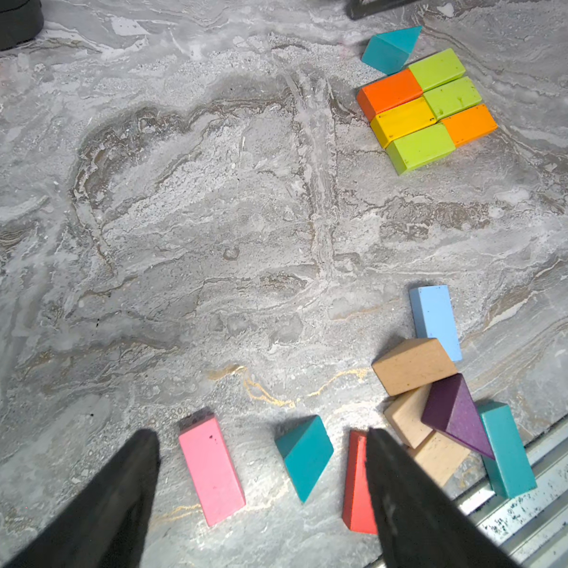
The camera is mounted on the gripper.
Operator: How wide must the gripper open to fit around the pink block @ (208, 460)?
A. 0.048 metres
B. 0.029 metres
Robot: B
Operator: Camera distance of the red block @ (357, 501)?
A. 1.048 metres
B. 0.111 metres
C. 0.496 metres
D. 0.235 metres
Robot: D
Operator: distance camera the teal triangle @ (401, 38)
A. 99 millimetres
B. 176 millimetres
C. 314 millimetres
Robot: C
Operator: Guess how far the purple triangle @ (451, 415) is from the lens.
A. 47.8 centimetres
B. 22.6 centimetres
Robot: B
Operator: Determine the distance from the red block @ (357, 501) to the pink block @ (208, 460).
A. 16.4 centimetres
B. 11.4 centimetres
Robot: B
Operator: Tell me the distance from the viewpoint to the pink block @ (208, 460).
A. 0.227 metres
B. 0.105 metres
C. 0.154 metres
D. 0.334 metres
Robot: A
